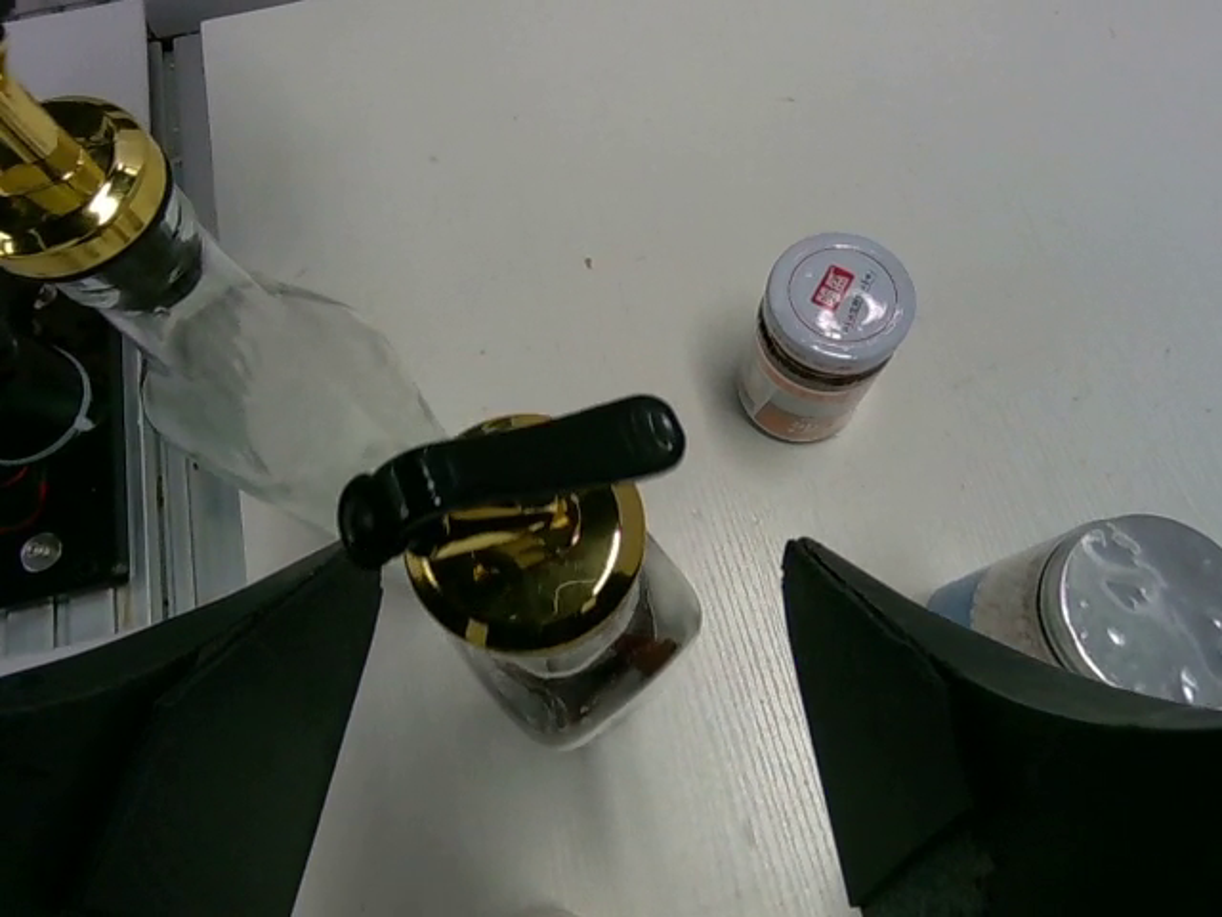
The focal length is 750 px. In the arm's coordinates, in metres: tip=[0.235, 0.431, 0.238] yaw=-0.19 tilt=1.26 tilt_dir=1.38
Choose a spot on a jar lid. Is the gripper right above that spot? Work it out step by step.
Jar lid: pixel (520, 577)
Going straight down, the gripper lands at: (580, 553)
Gap right in the picture ≈ -0.007 m
Gap up in the picture ≈ -0.013 m
Picture right, in the arm's axes = (cos(yaw), sin(yaw)) = (cos(-0.19), sin(-0.19)) = (0.982, -0.189)
Picture up, in the arm's axes = (-sin(yaw), cos(yaw)) = (0.189, 0.982)
Move = gap right * picture right + gap up * picture up = -0.007 * (0.982, -0.189) + (-0.013) * (0.189, 0.982) = (-0.009, -0.011) m
Target = tip + move = (0.235, 0.431) + (-0.009, -0.011) = (0.226, 0.420) m
Distance to move = sqrt((-0.009)^2 + (-0.011)^2) = 0.014 m
Lined up (within 0.02 m)? 0.014 < 0.02, so yes
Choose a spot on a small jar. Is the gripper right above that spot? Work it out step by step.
Small jar: pixel (837, 310)
Going straight down, the gripper lands at: (580, 553)
Gap right in the picture ≈ 0.097 m
Gap up in the picture ≈ 0.133 m
Picture right, in the arm's axes = (cos(yaw), sin(yaw)) = (cos(-0.19), sin(-0.19)) = (0.982, -0.189)
Picture up, in the arm's axes = (-sin(yaw), cos(yaw)) = (0.189, 0.982)
Move = gap right * picture right + gap up * picture up = 0.097 * (0.982, -0.189) + 0.133 * (0.189, 0.982) = (0.120, 0.112) m
Target = tip + move = (0.235, 0.431) + (0.120, 0.112) = (0.355, 0.543) m
Distance to move = sqrt(0.120^2 + 0.112^2) = 0.164 m
Lined up (within 0.02 m)? 0.164 >= 0.02, so no
